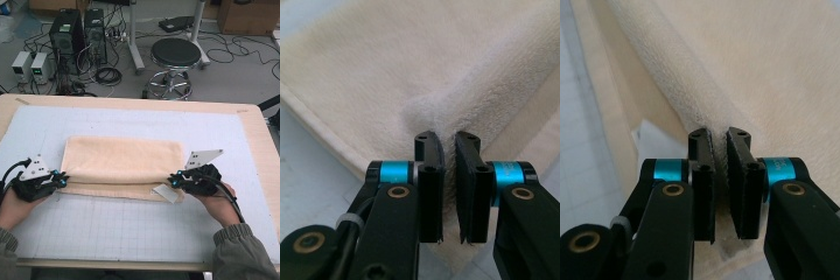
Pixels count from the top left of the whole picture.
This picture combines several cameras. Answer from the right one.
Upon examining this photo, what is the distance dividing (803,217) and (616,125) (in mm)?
132

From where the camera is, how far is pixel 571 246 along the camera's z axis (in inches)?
2.06

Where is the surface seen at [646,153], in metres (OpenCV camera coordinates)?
(-0.031, 0.008, 0.149)

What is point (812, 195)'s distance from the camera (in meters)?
0.068

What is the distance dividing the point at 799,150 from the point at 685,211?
12.1cm

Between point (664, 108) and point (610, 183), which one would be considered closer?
point (610, 183)

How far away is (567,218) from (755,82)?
151mm

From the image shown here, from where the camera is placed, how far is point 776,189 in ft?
0.232

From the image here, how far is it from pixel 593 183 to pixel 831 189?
0.431ft

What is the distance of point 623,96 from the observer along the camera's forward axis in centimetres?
17.4

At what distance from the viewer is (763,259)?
105 mm

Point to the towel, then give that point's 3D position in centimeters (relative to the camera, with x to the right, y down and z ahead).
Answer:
(806, 98), at (7.6, -3.0, 18.4)

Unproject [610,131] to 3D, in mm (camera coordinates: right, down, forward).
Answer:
(-57, -6, 160)

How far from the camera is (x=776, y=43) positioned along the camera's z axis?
0.212 meters

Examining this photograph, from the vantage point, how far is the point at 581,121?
0.535ft

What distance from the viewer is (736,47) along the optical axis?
20.7 cm

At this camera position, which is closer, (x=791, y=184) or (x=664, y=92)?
(x=791, y=184)

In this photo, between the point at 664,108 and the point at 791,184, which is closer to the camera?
the point at 791,184
